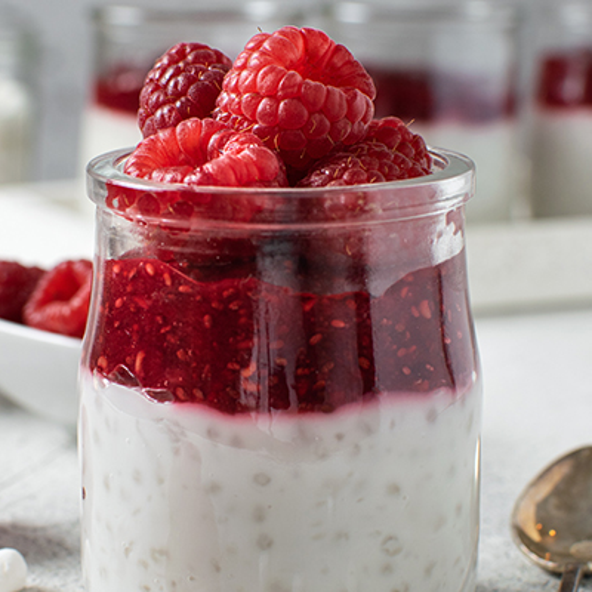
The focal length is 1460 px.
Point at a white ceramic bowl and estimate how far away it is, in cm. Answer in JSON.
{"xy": [25, 363], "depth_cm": 34.5}
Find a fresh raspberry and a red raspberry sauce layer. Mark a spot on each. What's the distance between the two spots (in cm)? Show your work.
Fresh raspberry: pixel (206, 157), depth ≈ 24.8 cm
Red raspberry sauce layer: pixel (278, 336), depth ≈ 23.6 cm
Difference across the image ≈ 3.2 cm
Depth difference = 24.8 − 23.6 = 1.2 cm
Total distance = √(difference across the image² + depth difference²) = √(3.2² + 1.2²) = 3.4 cm
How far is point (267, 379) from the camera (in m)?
0.24
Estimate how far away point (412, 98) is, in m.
0.51
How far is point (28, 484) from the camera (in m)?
0.34
